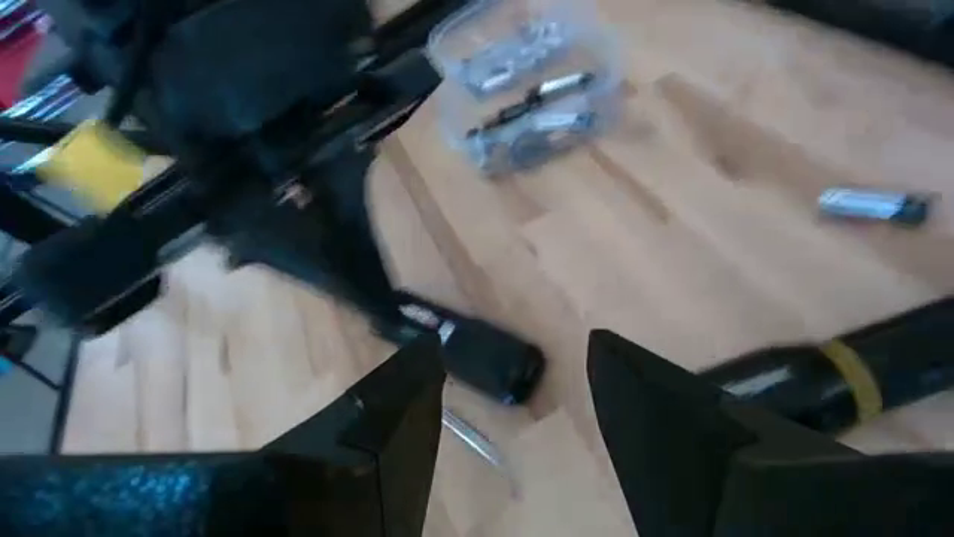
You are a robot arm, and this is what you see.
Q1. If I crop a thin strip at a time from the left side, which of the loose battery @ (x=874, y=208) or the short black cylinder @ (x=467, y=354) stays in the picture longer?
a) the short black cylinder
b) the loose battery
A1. b

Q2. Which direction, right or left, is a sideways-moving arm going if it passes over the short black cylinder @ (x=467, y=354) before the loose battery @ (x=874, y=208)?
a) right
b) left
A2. a

